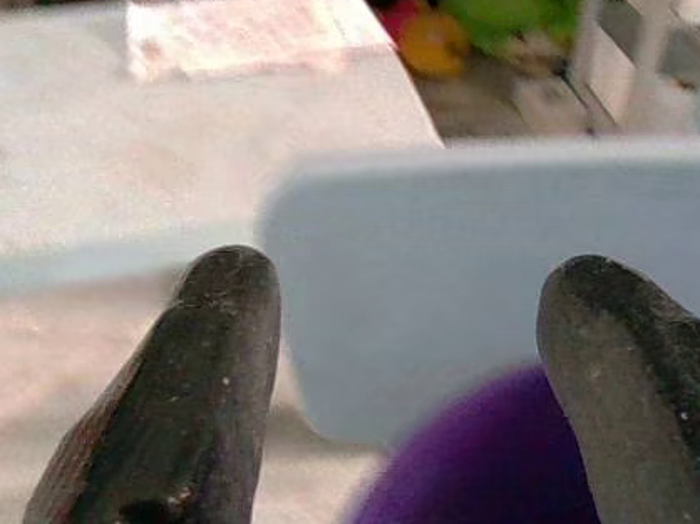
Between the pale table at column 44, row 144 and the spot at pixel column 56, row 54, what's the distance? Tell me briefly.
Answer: Roughly 209 mm.
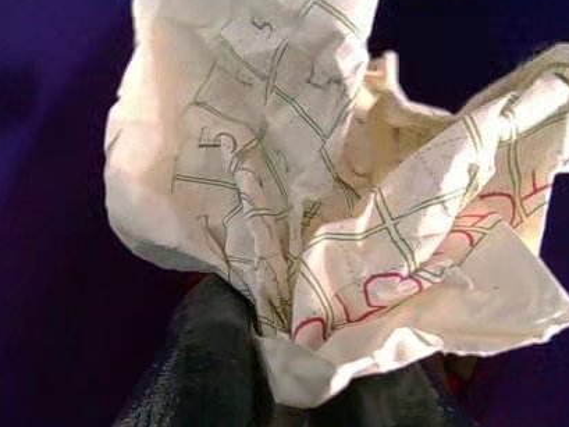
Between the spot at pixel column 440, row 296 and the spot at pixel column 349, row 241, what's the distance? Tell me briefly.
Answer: Roughly 14 mm.
